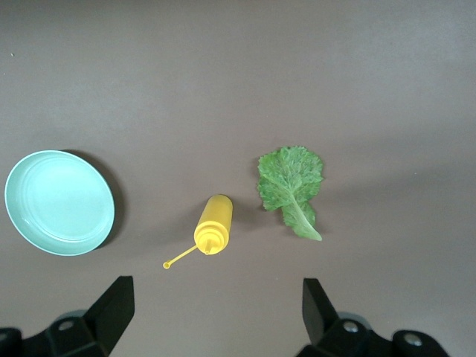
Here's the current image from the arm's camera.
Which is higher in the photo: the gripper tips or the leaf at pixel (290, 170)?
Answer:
the leaf at pixel (290, 170)
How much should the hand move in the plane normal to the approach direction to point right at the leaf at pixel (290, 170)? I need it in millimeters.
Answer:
right 100 millimeters, then up 37 millimeters
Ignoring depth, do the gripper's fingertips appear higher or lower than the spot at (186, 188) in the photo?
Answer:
lower
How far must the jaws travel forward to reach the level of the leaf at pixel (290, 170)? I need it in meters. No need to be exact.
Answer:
0.33 meters
